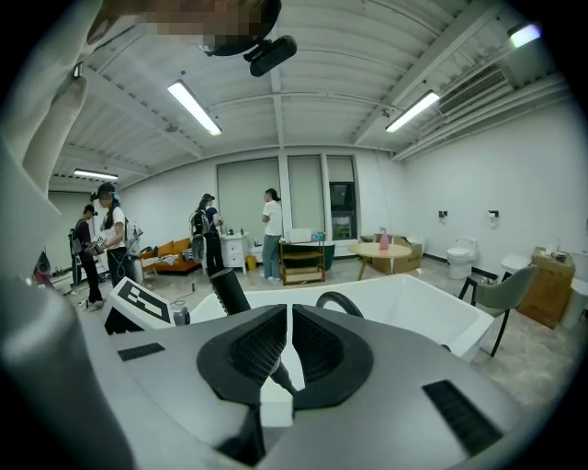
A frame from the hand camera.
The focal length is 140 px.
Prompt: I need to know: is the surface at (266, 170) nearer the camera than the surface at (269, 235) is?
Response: no

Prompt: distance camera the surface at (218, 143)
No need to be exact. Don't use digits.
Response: two hundred forty-four centimetres

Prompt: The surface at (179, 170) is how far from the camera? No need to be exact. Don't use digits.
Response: two hundred seventy-five centimetres

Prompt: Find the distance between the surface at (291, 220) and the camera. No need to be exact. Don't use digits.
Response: two hundred ninety-five centimetres

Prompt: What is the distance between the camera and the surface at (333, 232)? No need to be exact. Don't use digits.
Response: three hundred seventeen centimetres

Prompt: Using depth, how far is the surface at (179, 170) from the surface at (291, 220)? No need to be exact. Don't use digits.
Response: three hundred fourteen centimetres

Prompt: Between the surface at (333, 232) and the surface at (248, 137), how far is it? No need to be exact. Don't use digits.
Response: two hundred seventy-eight centimetres

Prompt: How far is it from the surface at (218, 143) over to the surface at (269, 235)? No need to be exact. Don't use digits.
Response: two hundred thirty-six centimetres

